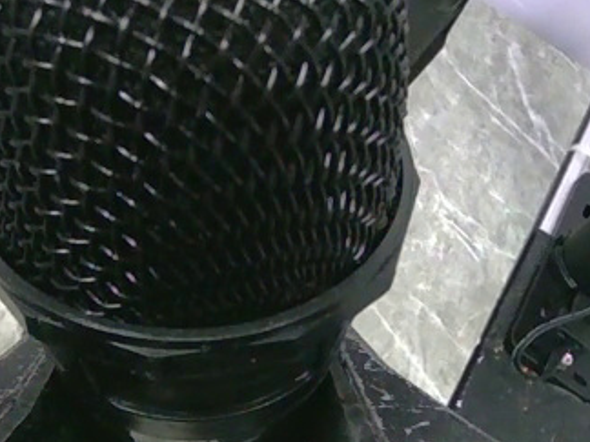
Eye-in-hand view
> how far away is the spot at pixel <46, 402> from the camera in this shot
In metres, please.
0.091 m
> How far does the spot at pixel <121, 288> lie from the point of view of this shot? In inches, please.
3.1 in
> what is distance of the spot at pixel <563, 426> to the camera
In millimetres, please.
502 mm
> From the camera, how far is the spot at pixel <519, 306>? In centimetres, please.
54.8 cm
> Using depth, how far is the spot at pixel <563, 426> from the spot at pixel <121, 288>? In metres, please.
0.478 m
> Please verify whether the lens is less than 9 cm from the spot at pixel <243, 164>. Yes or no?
Yes
